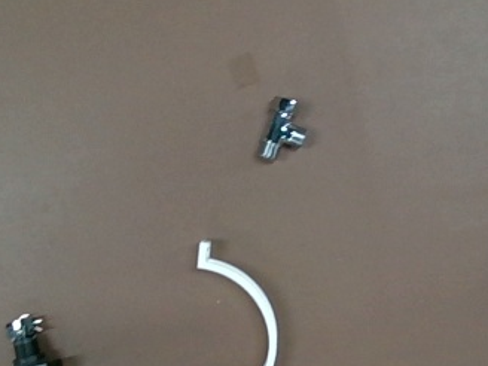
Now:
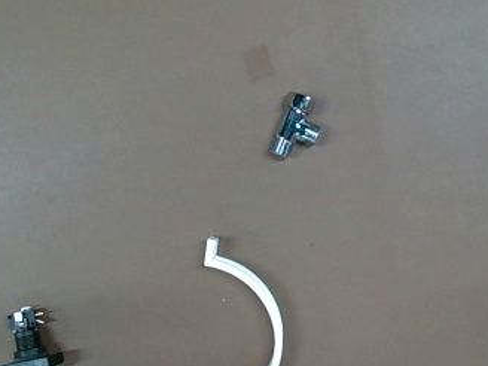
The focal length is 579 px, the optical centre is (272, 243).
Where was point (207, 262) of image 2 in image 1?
[200, 265]
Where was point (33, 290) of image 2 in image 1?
[31, 298]
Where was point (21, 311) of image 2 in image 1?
[20, 319]
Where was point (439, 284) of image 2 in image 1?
[427, 279]
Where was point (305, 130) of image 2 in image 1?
[291, 133]
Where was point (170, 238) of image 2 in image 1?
[163, 243]
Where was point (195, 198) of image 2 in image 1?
[187, 203]
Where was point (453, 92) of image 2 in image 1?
[432, 93]
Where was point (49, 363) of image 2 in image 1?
out of view
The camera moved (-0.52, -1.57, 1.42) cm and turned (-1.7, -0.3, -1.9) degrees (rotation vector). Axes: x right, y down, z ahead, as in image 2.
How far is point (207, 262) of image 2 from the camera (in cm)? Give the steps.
Same point in image 1: (200, 265)
Lens distortion: small
Without the rotation = (200, 265) rotated by (1.7, 0.3, 1.9) degrees = (203, 245)
Parallax in y = 245 − 262 = -17 px
Pixels from centre = 245 − 243 = 2 px
Depth = (focal length × move down − pixels from centre × move ahead) / parallax = (579 × (-1.57) − 2 × 1.42) / (-17) = (-909.03 − 2.84) / (-17) = -911.87 / (-17) = 53.6 cm
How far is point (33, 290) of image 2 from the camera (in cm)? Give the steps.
Same point in image 1: (31, 298)
Lens distortion: small
Without the rotation = (31, 298) rotated by (1.7, 0.3, 1.9) degrees = (34, 273)
Parallax in y = 273 − 290 = -17 px
Pixels from centre = 273 − 243 = 30 px
Depth = (focal length × move down − pixels from centre × move ahead) / parallax = (579 × (-1.57) − 30 × 1.42) / (-17) = (-909.03 − 42.6) / (-17) = -951.63 / (-17) = 56.0 cm
